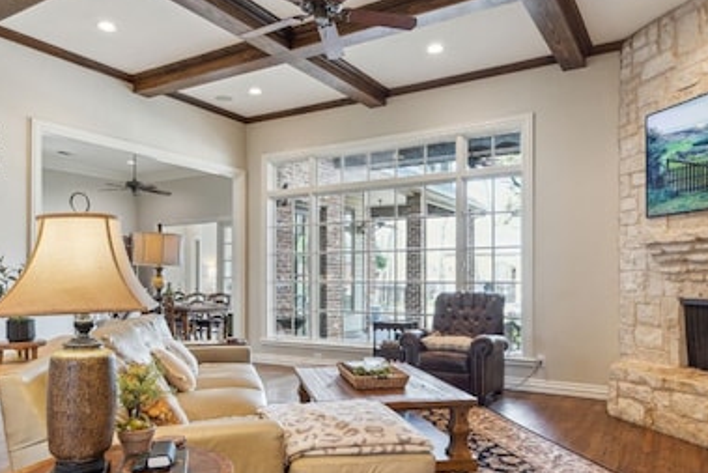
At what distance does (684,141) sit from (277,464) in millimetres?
4102

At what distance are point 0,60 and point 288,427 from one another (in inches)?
179

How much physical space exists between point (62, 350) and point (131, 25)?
417cm

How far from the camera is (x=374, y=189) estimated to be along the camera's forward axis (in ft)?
22.7

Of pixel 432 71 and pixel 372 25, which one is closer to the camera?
pixel 372 25

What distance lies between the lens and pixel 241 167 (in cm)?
762

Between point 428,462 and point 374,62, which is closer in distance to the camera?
point 428,462

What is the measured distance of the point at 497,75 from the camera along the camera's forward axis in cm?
597

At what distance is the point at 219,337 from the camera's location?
843 centimetres

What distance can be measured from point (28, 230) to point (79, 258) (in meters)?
4.13

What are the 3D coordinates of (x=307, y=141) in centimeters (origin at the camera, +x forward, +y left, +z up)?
(724, 62, 121)

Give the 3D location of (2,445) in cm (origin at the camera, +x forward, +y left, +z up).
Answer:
(358, 242, -144)

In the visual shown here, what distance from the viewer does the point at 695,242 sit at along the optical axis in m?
4.19

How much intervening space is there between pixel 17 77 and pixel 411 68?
3.77 meters

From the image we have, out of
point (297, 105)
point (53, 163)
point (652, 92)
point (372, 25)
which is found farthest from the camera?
point (53, 163)

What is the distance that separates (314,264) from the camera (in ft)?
23.9

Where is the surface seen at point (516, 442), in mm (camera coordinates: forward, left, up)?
(3782, -1134, -1448)

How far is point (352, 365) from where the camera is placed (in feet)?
12.8

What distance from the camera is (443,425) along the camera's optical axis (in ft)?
13.7

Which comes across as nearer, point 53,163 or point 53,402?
point 53,402

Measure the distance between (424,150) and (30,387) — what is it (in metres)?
5.35

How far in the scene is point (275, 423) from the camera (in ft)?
6.95

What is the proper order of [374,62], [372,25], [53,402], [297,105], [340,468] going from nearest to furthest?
[53,402]
[340,468]
[372,25]
[374,62]
[297,105]
